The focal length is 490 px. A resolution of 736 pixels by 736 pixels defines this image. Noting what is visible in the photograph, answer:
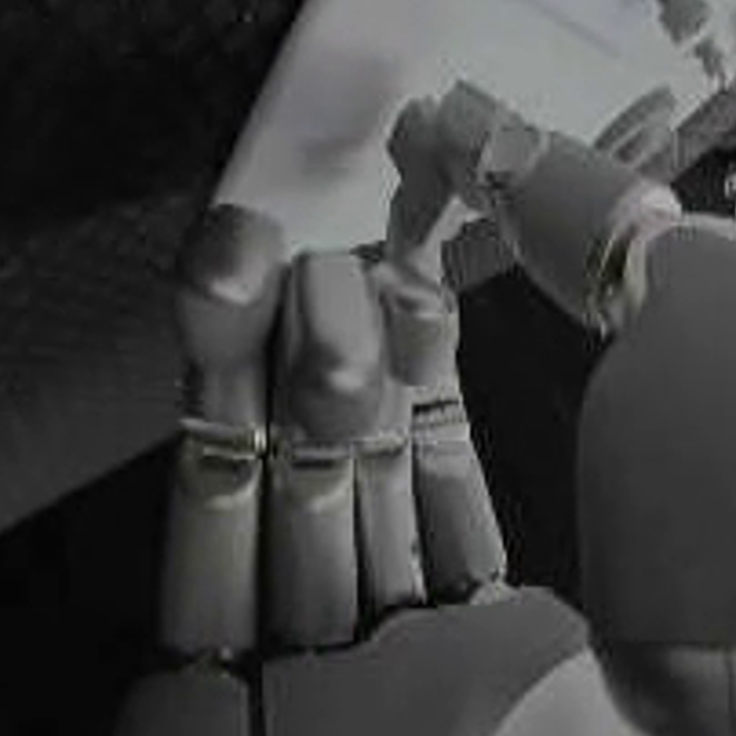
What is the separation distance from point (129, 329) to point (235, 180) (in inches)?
2.60

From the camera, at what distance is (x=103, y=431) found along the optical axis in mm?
214

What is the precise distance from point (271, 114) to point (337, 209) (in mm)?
60

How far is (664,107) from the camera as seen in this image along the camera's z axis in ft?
0.727

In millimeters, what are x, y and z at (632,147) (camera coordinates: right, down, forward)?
(149, -103, 243)

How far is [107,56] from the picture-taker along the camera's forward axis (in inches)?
3.11

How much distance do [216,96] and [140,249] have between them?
0.152 ft

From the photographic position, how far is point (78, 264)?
12.0cm

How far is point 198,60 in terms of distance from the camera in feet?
0.299

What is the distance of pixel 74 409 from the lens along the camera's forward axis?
181 mm

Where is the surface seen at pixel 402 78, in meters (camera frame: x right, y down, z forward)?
(0.007, -0.059, 0.118)

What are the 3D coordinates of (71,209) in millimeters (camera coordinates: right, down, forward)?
(-70, -27, 104)

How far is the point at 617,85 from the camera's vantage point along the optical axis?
0.192 meters

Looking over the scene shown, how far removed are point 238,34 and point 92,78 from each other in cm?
2.9

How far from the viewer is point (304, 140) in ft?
0.400

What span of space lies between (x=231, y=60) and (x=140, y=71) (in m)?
0.019

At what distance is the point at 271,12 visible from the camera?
90 millimetres
